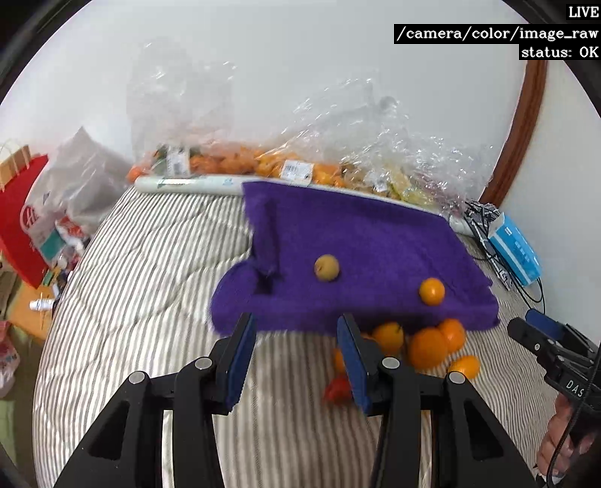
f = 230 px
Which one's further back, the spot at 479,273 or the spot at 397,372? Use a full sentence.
For the spot at 479,273 versus the spot at 397,372, the deeper object is the spot at 479,273.
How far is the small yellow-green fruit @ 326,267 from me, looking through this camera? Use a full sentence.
The small yellow-green fruit @ 326,267 sits 242 mm from the camera.
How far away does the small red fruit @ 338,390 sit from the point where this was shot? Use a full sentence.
The depth of the small red fruit @ 338,390 is 160 mm.
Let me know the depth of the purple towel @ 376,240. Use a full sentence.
The purple towel @ 376,240 sits 324 mm from the camera.
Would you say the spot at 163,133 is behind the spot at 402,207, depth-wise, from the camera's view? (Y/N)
N.
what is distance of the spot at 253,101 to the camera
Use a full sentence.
Measured from the camera, the spot at 253,101 is 345 mm away.
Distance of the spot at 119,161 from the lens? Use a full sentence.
The depth of the spot at 119,161 is 391 mm.
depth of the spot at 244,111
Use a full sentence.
From the lens, the spot at 244,111 is about 346 mm away.
